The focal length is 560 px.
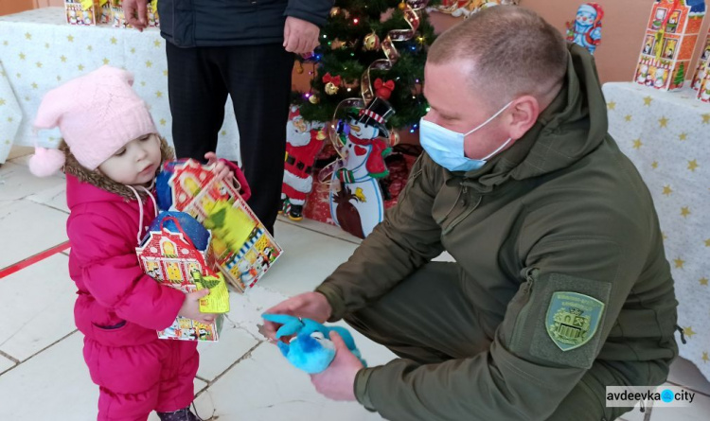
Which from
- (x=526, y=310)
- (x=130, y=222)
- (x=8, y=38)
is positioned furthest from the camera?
(x=8, y=38)

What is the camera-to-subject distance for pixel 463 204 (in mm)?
1166

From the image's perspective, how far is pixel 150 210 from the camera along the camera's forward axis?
1.21 m

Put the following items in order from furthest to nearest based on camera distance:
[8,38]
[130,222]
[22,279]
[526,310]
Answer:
[8,38]
[22,279]
[130,222]
[526,310]

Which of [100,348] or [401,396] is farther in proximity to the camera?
[100,348]

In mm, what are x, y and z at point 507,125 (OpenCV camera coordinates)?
(278, -155, 1021)

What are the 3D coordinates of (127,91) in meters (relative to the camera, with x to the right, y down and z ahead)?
(-0.47, -0.25, 1.16)

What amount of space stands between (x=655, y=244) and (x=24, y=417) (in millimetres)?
1613

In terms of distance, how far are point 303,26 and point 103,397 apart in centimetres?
124

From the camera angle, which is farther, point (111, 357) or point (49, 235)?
point (49, 235)

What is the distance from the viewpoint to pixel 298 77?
10.6 ft

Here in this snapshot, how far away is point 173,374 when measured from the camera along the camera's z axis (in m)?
1.37

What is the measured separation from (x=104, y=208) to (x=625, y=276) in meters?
0.97

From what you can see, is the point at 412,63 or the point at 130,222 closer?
the point at 130,222

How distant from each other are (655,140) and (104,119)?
1.49m

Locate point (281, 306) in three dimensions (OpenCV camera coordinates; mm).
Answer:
(-157, 206, 1198)

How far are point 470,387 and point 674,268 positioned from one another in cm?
106

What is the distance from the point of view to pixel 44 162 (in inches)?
44.2

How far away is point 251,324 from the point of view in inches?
76.0

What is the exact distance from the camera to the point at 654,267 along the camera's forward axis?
105 cm

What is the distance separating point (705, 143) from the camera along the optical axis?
1.54 m

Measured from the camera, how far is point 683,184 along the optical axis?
5.27 ft

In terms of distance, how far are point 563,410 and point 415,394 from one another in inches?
10.7
